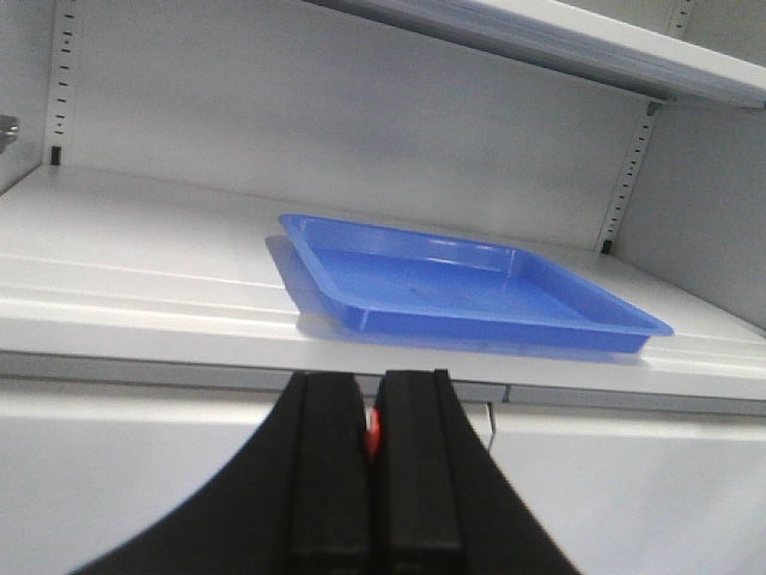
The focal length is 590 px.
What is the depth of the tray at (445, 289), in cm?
53.5
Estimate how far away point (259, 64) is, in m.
0.776
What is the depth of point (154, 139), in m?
0.770
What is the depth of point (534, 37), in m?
0.598
